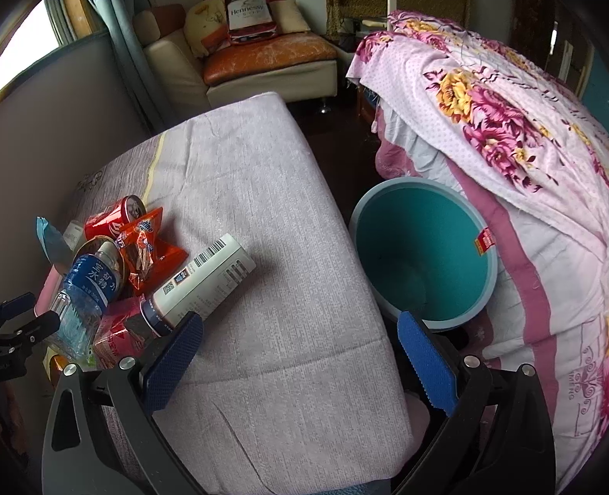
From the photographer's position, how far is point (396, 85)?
0.45 metres

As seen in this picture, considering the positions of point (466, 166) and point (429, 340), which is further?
point (466, 166)

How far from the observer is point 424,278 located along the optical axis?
1.591ft

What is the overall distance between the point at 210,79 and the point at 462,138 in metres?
1.04

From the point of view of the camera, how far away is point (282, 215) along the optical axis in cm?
26.5

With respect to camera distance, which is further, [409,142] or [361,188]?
[361,188]

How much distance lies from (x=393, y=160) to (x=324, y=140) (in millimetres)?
583

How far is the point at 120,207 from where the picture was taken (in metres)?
0.24

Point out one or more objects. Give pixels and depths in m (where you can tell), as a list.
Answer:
- bin (424, 260): 0.475 m
- floral quilt (497, 125)
- beige sofa (243, 71): 0.820 m

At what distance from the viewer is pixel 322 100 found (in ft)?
3.77

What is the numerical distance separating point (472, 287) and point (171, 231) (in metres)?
0.45

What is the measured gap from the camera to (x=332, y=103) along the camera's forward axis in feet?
3.93

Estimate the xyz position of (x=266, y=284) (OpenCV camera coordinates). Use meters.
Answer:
(-0.037, 0.036, 0.226)

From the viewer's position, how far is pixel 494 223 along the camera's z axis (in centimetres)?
31.8

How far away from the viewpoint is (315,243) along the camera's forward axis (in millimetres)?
244

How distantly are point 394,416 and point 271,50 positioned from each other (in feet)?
4.25

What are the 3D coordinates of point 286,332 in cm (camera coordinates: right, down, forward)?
(-1.6, 7.6, 20.3)

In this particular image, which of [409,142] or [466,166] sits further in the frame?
[409,142]
